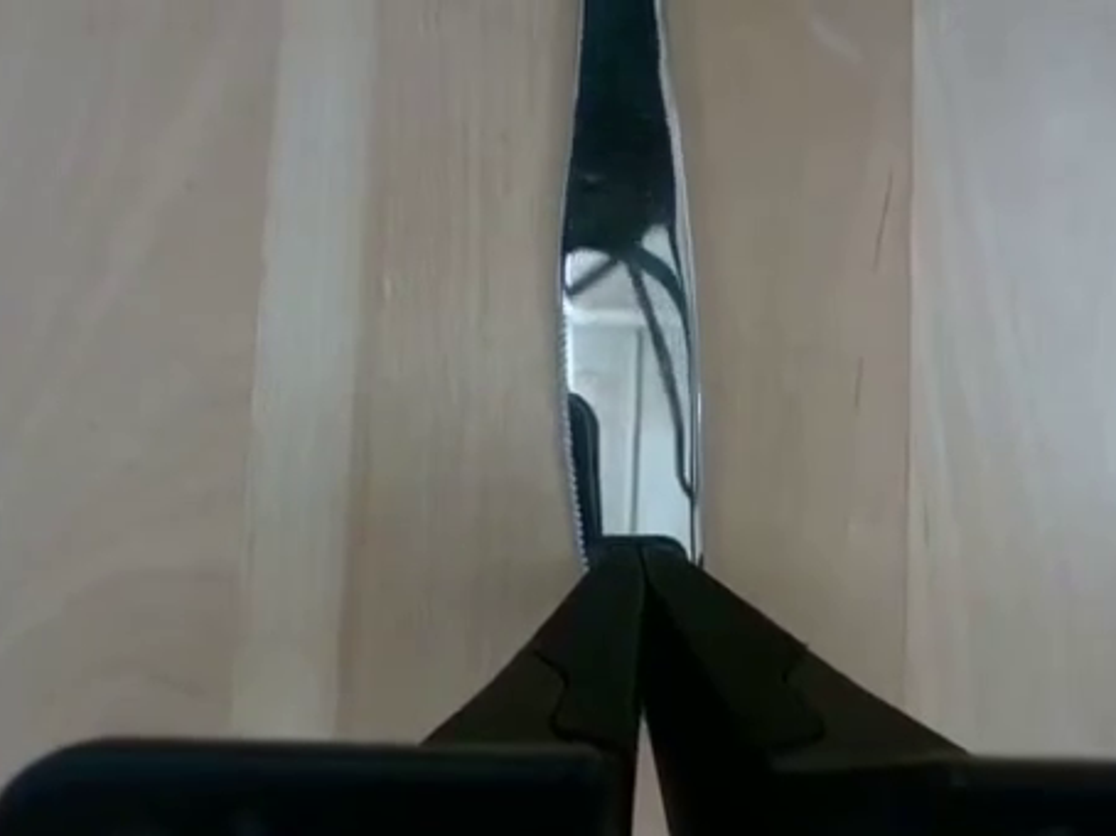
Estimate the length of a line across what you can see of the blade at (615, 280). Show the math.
True size ≈ 1.7 cm
Endpoints: (560, 283), (690, 278)
Size in pixels = sqrt((690 - 560)^2 + (283 - 278)^2) = 130 px
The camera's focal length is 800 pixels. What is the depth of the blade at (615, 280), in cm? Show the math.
Depth = focal length * true size / size in pixels = 800 * 1.7 / 130 = 10.5 cm
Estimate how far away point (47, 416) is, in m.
0.091
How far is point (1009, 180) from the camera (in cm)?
10.7
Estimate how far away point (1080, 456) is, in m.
0.107
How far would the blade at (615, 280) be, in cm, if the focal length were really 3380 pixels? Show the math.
Depth = focal length * true size / size in pixels = 3380 * 1.7 / 130 = 44.2 cm
